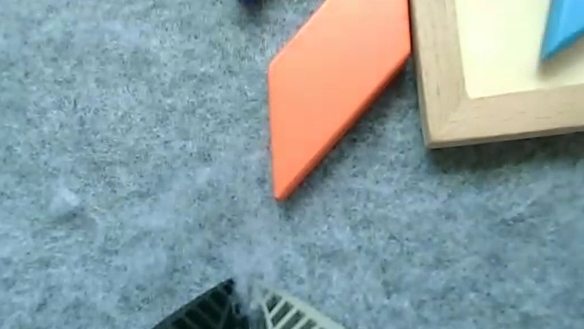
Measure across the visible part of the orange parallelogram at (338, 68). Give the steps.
Actual span: about 2.6 cm
Edges: (297, 33), (374, 100)
Span in the image = sqrt((374 - 297)^2 + (100 - 33)^2) = 102 px
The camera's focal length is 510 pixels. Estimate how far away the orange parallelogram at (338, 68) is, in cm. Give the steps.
Distance = focal length * actual span / span in the image = 510 * 2.6 / 102 = 13.0 cm
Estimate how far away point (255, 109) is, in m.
0.139
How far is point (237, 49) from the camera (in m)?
0.140
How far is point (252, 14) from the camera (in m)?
0.140
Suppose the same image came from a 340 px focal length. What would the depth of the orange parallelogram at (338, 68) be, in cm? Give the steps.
Distance = focal length * actual span / span in the image = 340 * 2.6 / 102 = 8.7 cm
